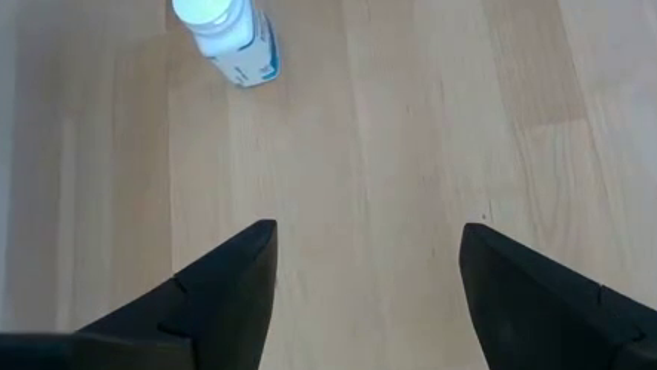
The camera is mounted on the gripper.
[request] I need to know: is the blue label at pixel (226, 27) nearer the camera than the surface at (71, 134) is?
[reply] yep
[request] distance from the blue label at pixel (226, 27) to the surface at (413, 269)? Report lengths in cm. Leave out the unit.
[reply] 18.3
[request] If you stretched a string from the surface at (21, 280) straight to the surface at (641, 57), how long would it be? Report lengths in cm. Leave out the unit.
[reply] 45.6
[request] Say how far the surface at (71, 134) is from the surface at (11, 49). Report lengths in cm. Leave out the unit.
[reply] 10.8
[request] hey which is further back, the surface at (11, 49) or the surface at (413, 269)
[reply] surface at (11, 49)
